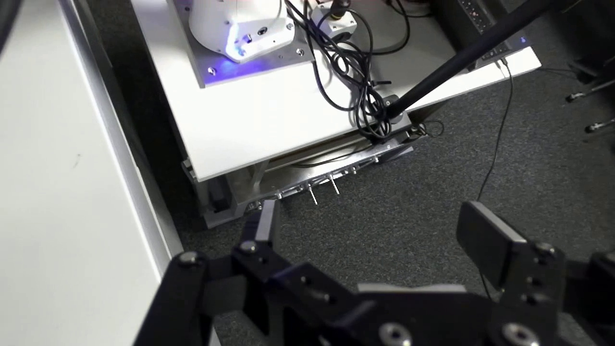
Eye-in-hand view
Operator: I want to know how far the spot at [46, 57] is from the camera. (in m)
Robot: Looks like 0.462 m.
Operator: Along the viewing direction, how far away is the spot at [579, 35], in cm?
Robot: 248.3 cm from the camera.
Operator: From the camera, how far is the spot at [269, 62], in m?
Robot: I'd estimate 0.721 m.
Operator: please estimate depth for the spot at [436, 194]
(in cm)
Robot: Its depth is about 172.9 cm.
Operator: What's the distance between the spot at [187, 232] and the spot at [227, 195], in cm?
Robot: approx 25.0 cm
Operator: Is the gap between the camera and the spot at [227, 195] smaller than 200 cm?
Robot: yes
